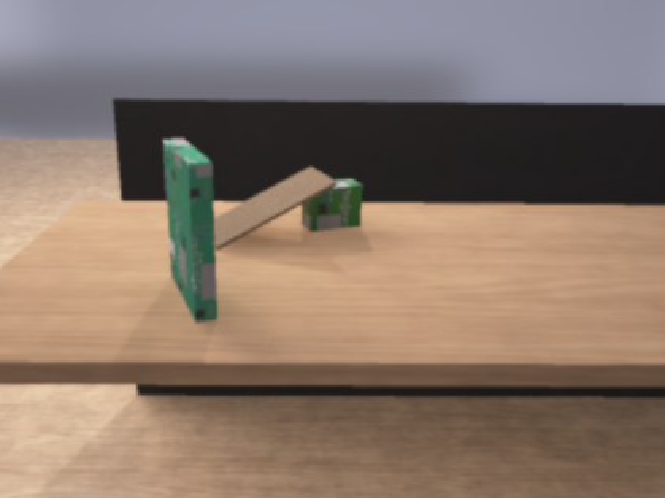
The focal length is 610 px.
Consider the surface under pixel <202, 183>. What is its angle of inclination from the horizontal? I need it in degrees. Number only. 90
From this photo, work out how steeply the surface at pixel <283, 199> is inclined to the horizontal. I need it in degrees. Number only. 24
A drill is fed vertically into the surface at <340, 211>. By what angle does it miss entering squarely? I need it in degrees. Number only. 90
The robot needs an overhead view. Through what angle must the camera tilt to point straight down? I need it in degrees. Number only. 69
